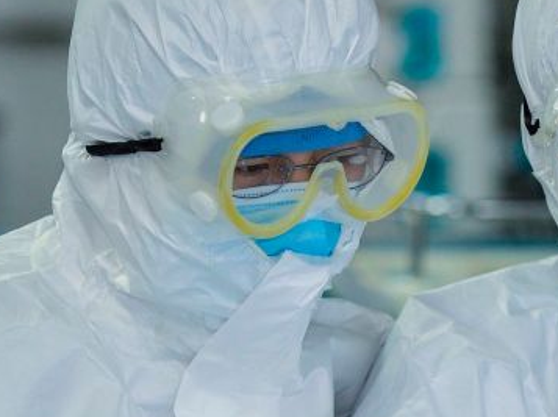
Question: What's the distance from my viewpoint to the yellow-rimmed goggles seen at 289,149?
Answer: Approximately 5.0 ft

